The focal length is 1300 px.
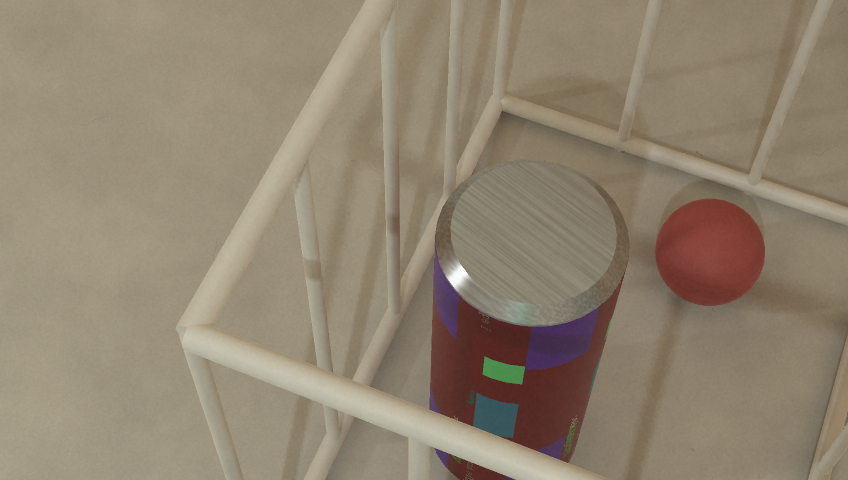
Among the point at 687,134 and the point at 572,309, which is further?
the point at 687,134

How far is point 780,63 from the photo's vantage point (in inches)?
21.81

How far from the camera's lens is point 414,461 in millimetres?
283

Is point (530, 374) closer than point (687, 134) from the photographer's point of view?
Yes

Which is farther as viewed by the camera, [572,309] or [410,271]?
[410,271]

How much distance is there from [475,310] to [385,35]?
7.7 cm

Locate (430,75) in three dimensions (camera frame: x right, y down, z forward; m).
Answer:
(0.003, -0.070, 0.549)

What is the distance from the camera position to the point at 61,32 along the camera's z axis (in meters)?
0.56

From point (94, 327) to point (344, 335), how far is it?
3.68 inches

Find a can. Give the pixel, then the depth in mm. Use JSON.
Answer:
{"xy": [523, 304], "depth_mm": 339}

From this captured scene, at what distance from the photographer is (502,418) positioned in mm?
393

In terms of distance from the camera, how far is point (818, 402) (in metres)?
0.47

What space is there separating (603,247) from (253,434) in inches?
6.77

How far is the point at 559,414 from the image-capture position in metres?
0.40

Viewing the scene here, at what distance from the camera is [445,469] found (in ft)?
1.50

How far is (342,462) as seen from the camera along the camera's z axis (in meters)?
0.46

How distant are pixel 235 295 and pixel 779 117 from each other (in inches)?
8.38

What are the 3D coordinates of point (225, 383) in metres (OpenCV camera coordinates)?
(-0.072, 0.052, 0.473)
